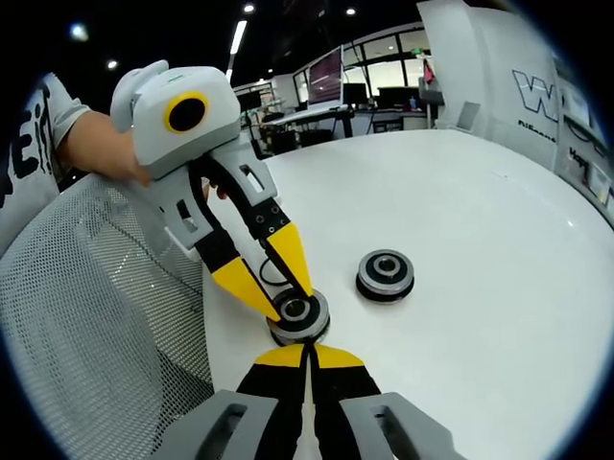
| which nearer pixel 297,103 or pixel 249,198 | pixel 249,198 |
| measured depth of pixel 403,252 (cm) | 17.5 |
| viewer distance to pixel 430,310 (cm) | 12.4 |
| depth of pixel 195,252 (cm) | 11.5 |
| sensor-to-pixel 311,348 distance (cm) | 10.6 |
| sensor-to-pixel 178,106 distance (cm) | 6.7 |
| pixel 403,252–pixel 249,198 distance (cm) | 14.0 |
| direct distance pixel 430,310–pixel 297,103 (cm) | 587.5 |
